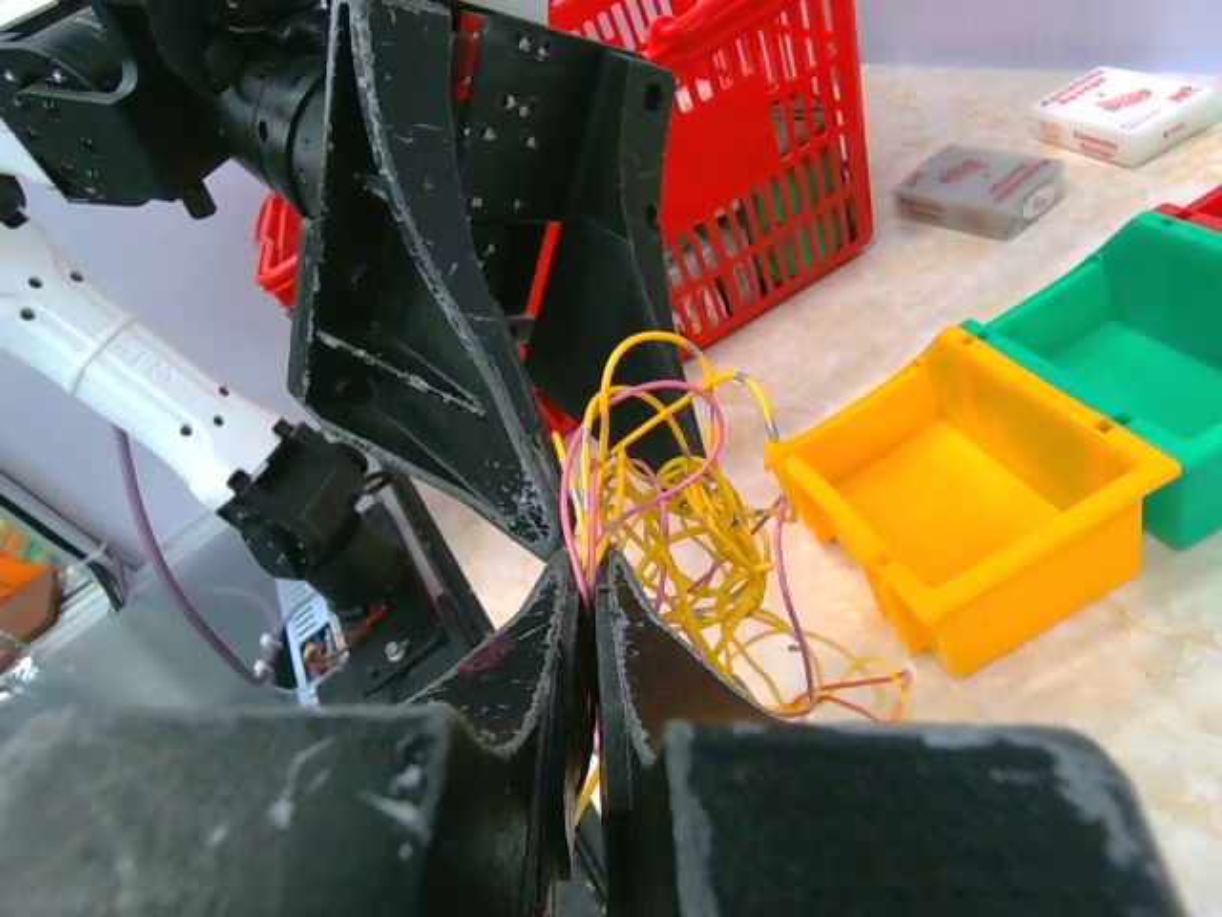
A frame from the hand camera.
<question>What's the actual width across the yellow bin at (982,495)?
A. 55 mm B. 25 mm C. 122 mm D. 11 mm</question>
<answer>C</answer>
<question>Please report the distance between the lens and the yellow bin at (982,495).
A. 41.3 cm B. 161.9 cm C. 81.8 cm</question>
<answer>A</answer>
